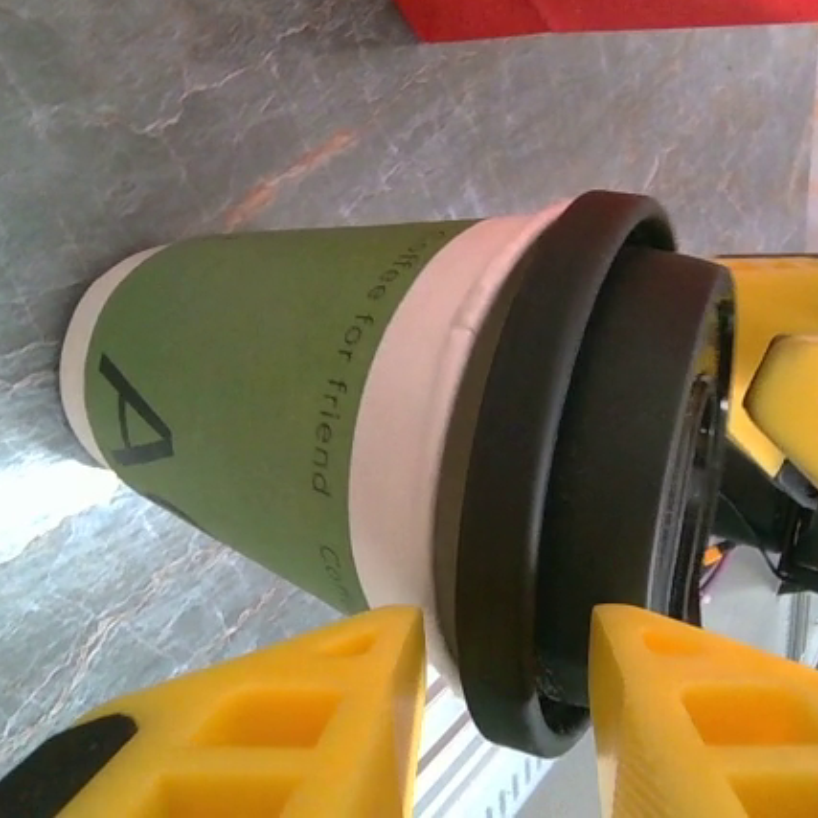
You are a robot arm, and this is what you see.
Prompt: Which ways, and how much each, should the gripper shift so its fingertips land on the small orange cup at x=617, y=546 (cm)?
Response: Not in frame

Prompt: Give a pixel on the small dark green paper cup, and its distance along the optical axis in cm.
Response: x=259, y=418, 11.5 cm

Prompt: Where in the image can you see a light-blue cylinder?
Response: Not found

